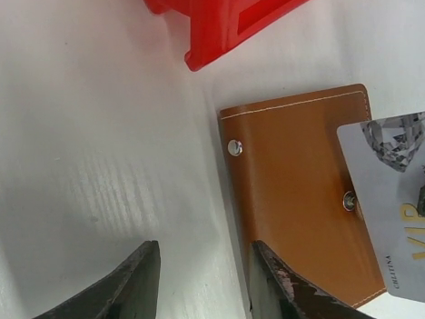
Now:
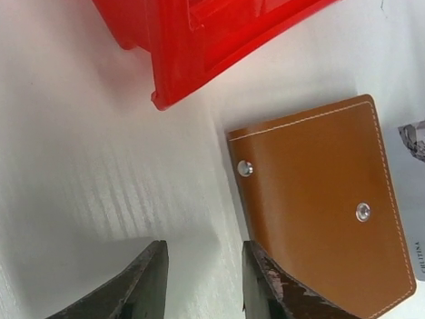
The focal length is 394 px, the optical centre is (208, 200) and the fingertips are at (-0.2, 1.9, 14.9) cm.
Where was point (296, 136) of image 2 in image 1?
[287, 120]
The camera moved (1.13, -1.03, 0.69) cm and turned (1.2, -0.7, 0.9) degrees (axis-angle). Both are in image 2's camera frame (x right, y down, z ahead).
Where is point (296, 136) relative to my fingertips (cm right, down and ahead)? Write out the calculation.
Same point in image 1: (287, 120)
Lens distortion: small
Corrected for the turn = (287, 120) rotated by (-1.2, 0.7, -0.9) degrees = (290, 127)
Disparity in y = 127 − 136 = -9 px, too small to triangulate
Depth by eye ≈ 16.9 cm
Right of the camera = (x − centre x) × depth ÷ focal length = (296 − 208) × 16.9 ÷ 394 = 3.8 cm
Down from the camera = (y − centre y) × depth ÷ focal length = (136 − 200) × 16.9 ÷ 394 = -2.7 cm
Offset = (right, down, depth) − fingertips = (3.8, -2.7, 16.9) − (-0.2, 1.9, 14.9) = (4.0, -4.6, 2.0) cm
Between the fingers? no
